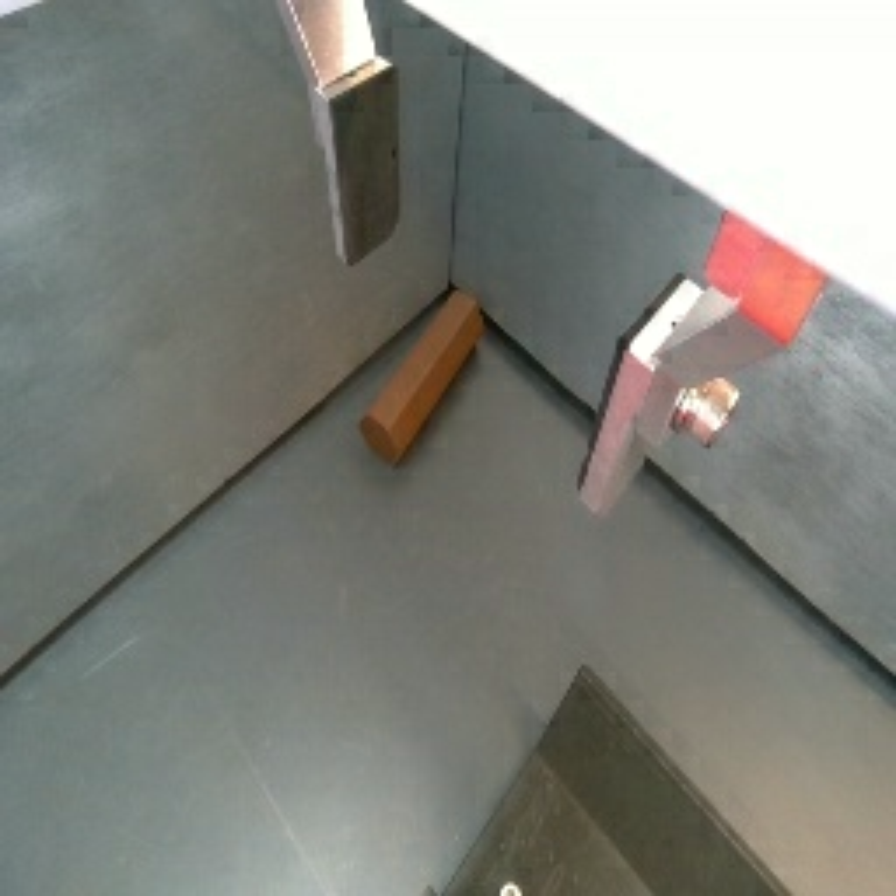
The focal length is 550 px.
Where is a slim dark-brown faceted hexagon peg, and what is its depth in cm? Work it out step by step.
Location: (428, 376)
Edge pixels: (403, 362), (447, 391)
Size in pixels = √((447 - 403)² + (391 - 362)²) = 53 px
Physical size ≈ 3.2 cm
Distance = focal length × physical size / size in pixels = 550 × 3.2 / 53 = 33.2 cm
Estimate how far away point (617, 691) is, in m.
0.281
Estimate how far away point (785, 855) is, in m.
0.247
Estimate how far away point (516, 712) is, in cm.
27.7
